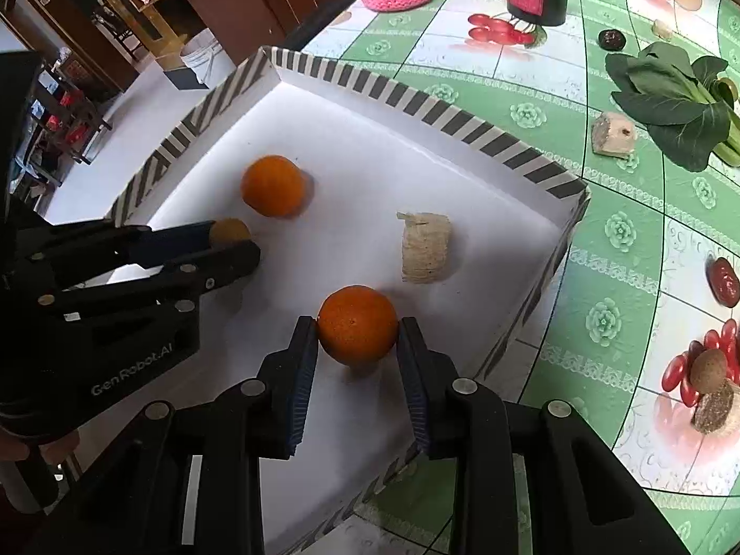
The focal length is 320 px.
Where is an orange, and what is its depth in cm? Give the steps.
Location: (358, 321)
Opposite edges: (318, 325), (397, 325)
Apparent size = 397 − 318 = 79 px
Physical size ≈ 2.9 cm
Distance from the camera = focal length × physical size / apparent size = 320 × 2.9 / 79 = 11.7 cm
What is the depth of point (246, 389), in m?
0.07
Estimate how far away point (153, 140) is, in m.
1.74
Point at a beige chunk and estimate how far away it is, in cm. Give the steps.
Location: (428, 230)
Opposite edges: (424, 213), (424, 282)
Apparent size = 282 − 213 = 69 px
Physical size ≈ 2.9 cm
Distance from the camera = focal length × physical size / apparent size = 320 × 2.9 / 69 = 13.4 cm
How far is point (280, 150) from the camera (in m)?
0.20
